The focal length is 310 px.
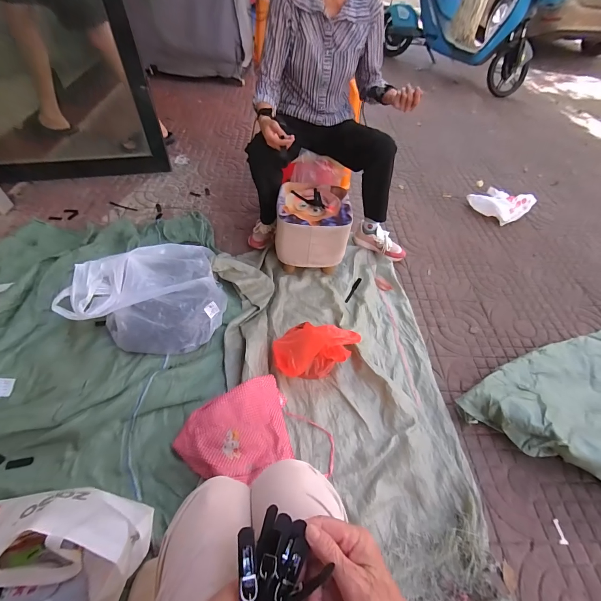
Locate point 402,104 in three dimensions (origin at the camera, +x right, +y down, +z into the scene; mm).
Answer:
(316, -607, 968)

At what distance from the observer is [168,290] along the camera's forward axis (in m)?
0.932

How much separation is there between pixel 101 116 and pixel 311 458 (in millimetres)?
1941

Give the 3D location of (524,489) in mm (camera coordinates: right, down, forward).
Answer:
(558, 472, 778)

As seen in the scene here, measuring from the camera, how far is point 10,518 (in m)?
0.533

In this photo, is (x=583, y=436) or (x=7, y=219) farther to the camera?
(x=7, y=219)

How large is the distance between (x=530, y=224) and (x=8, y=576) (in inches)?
76.67

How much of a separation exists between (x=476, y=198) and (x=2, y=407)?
6.190 ft

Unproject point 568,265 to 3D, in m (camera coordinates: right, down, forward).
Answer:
(1.096, -0.145, 1.276)

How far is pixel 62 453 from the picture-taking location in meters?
0.745

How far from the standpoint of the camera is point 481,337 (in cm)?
106.4

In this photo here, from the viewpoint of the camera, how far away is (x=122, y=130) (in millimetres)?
1668

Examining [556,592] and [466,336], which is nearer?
[556,592]

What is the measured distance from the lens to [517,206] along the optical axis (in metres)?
1.437

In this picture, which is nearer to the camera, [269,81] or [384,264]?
[269,81]

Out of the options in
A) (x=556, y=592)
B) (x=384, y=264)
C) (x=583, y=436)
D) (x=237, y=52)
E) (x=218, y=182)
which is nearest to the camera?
(x=556, y=592)

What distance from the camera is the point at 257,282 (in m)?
1.081

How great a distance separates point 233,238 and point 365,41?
805 millimetres

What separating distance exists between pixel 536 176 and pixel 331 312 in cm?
153.3

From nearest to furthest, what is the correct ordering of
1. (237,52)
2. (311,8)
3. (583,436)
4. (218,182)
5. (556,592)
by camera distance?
(556,592) → (583,436) → (311,8) → (218,182) → (237,52)

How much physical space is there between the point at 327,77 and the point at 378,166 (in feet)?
1.086

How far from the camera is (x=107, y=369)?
0.880 meters

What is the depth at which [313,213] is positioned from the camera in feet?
3.409
